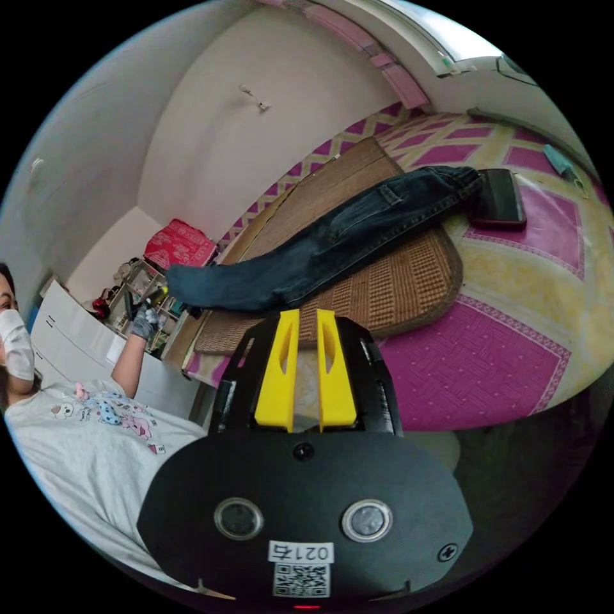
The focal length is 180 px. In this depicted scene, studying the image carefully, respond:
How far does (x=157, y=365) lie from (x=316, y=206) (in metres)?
3.15

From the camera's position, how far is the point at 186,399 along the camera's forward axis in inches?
98.18

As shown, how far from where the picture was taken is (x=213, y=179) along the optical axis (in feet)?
7.09

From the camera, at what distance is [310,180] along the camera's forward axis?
1506mm

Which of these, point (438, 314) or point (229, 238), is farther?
point (229, 238)

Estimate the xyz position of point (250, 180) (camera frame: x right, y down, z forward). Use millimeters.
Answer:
(-857, -1892, 2155)

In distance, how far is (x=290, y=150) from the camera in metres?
1.73

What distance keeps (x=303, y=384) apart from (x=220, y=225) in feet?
11.71

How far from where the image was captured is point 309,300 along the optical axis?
36.8 centimetres

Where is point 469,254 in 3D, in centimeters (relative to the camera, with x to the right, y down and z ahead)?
(23.5, -8.3, 19.8)

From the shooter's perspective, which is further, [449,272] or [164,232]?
[164,232]

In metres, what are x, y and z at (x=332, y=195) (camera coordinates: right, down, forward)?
(0.108, -0.534, 0.735)

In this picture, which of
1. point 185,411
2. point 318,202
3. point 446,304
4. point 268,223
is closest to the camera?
point 446,304

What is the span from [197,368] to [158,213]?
421.6cm

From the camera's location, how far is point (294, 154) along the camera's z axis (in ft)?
5.78

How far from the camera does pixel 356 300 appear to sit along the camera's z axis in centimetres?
28.4

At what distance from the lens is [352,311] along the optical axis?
0.913 feet

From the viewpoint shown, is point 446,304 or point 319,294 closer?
point 446,304

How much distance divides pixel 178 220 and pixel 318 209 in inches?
147.21

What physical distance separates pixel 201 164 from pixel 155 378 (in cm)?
339.2

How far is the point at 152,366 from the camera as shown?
2145mm

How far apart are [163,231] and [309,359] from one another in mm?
4063

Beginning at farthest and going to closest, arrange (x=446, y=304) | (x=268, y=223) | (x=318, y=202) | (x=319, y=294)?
(x=268, y=223)
(x=318, y=202)
(x=319, y=294)
(x=446, y=304)
